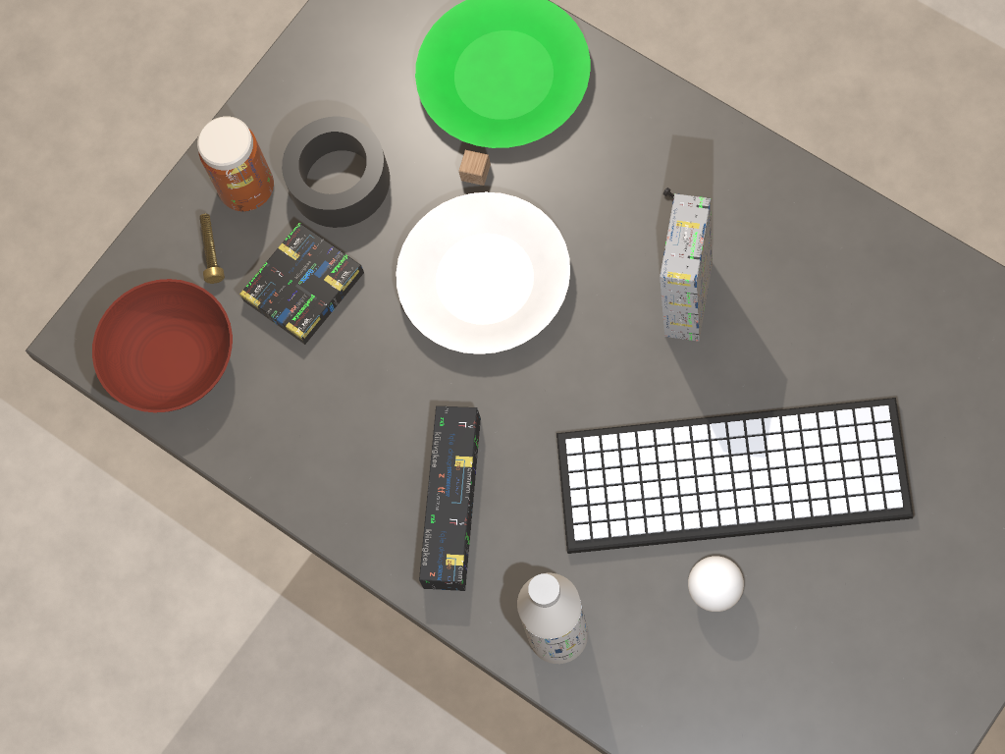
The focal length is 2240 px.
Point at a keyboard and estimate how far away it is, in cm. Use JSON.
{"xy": [733, 475], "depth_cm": 233.8}
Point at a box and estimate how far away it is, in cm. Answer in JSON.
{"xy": [449, 499], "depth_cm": 233.6}
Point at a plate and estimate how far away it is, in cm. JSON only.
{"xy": [483, 273], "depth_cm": 245.5}
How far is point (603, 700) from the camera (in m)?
2.284
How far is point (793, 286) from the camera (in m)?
2.419
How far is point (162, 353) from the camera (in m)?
2.459
